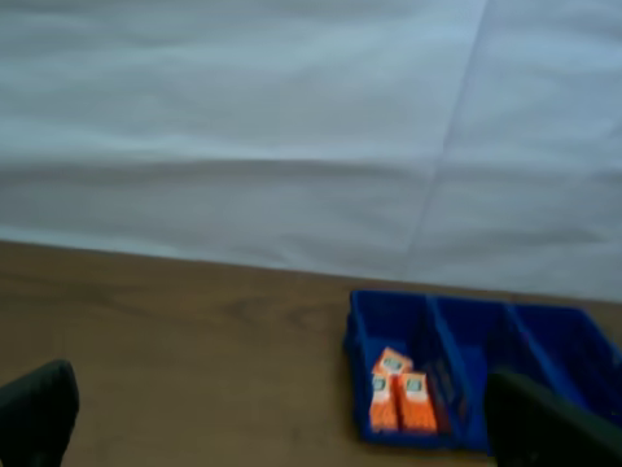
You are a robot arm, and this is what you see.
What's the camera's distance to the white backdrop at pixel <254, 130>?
~54.4 centimetres
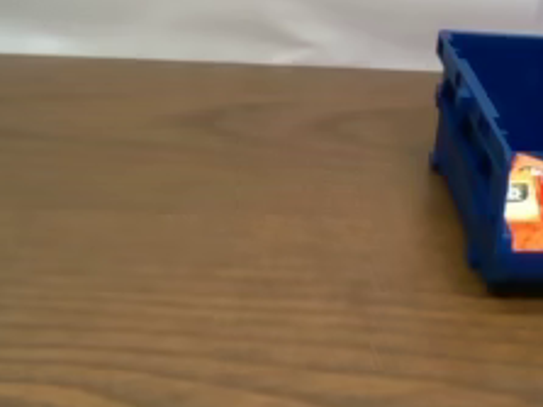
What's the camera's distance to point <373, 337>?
~35.5 centimetres
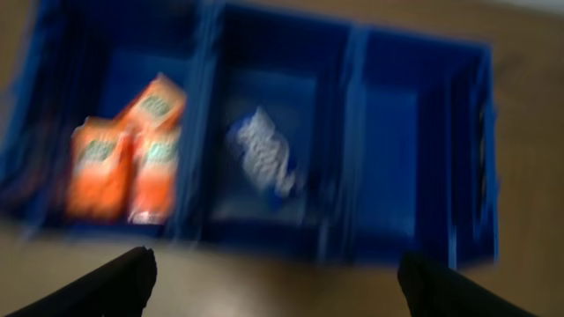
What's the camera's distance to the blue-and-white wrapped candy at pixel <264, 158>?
~23.2 centimetres
